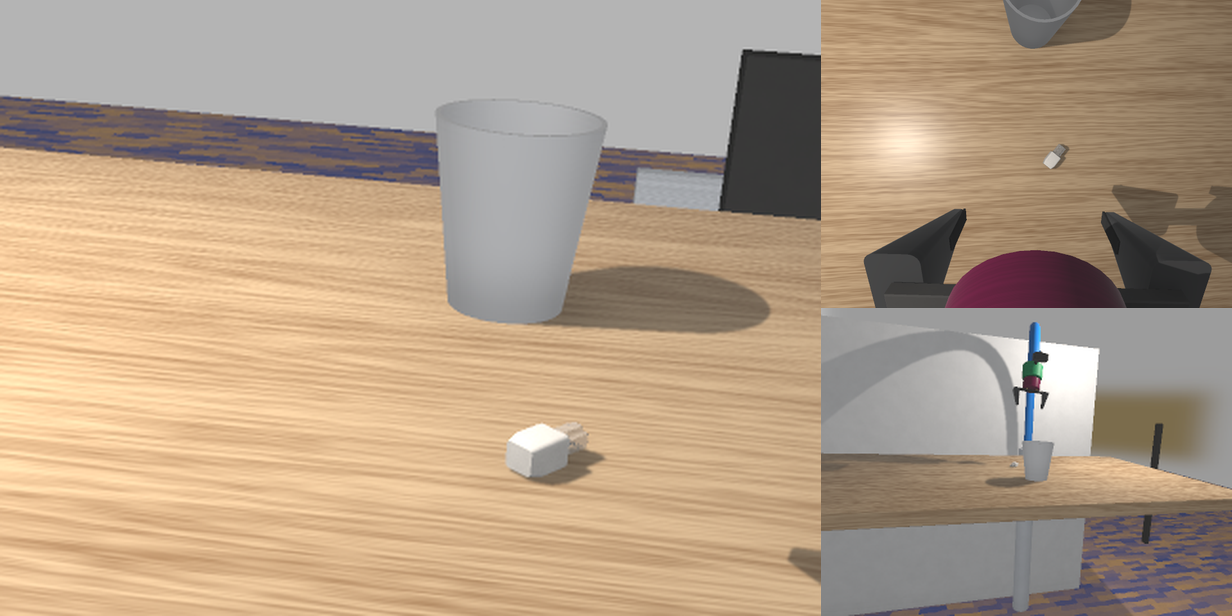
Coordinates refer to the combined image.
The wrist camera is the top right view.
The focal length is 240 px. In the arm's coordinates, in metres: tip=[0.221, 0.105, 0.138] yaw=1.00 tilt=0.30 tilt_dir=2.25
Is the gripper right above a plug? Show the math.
Plug: pixel (1054, 156)
Spot straight below the gripper: (1017, 173)
Error right in the picture: about 0.050 m
Error up in the picture: about 0.025 m
Picture right, in the arm's axes = (cos(yaw), sin(yaw)) = (cos(1.00), sin(1.00)) = (0.540, 0.841)
Picture up, in the arm's axes = (-sin(yaw), cos(yaw)) = (-0.841, 0.540)
Move = error right * picture right + error up * picture up = 0.050 * (0.540, 0.841) + 0.025 * (-0.841, 0.540) = (0.006, 0.056) m
Goal = tip + move = (0.221, 0.105) + (0.006, 0.056) = (0.227, 0.161) m
Length of the move = sqrt(0.006^2 + 0.056^2) = 0.056 m
Lined up (within 0.02 m)? 0.056 >= 0.02, so no
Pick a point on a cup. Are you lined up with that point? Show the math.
Cup: pixel (1036, 28)
Spot straight below the gripper: (1017, 173)
Error right in the picture: about 0.014 m
Error up in the picture: about 0.169 m
Picture right, in the arm's axes = (cos(yaw), sin(yaw)) = (cos(1.00), sin(1.00)) = (0.540, 0.841)
Picture up, in the arm's axes = (-sin(yaw), cos(yaw)) = (-0.841, 0.540)
Move = error right * picture right + error up * picture up = 0.014 * (0.540, 0.841) + 0.169 * (-0.841, 0.540) = (-0.135, 0.103) m
Goal = tip + move = (0.221, 0.105) + (-0.135, 0.103) = (0.086, 0.208) m
Length of the move = sqrt((-0.135)^2 + 0.103^2) = 0.170 m
Lined up (within 0.02 m)? 0.170 >= 0.02, so no
